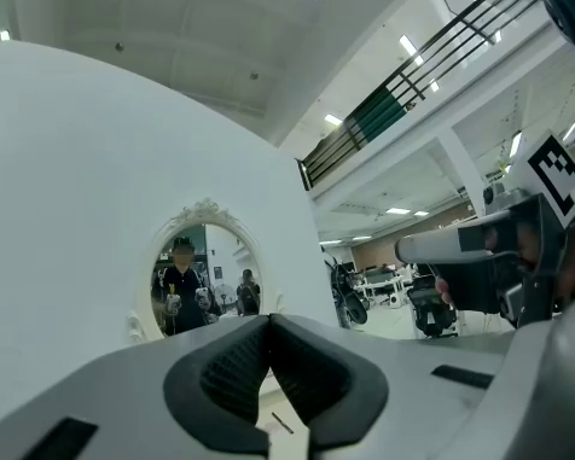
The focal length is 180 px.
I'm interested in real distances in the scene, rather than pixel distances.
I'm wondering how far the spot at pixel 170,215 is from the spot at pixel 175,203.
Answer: 6.7 cm
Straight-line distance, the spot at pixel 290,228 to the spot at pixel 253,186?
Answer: 34.9 cm
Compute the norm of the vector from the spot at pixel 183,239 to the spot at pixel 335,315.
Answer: 96.6 cm
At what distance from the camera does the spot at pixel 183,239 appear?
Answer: 72.7 cm
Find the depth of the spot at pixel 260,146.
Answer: 129.1 cm
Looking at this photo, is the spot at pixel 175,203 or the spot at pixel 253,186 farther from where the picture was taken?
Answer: The spot at pixel 253,186
